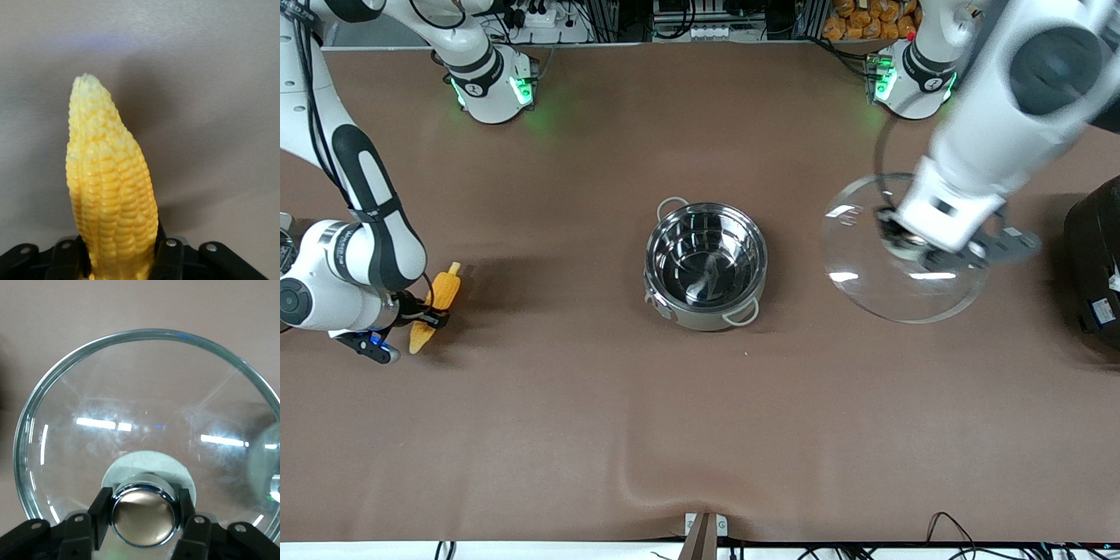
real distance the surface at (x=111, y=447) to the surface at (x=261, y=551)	16.6 cm
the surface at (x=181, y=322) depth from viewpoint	48.6 cm
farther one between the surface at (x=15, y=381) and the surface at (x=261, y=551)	the surface at (x=15, y=381)
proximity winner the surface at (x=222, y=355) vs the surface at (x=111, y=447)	the surface at (x=222, y=355)
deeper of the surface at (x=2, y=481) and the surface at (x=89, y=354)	the surface at (x=2, y=481)
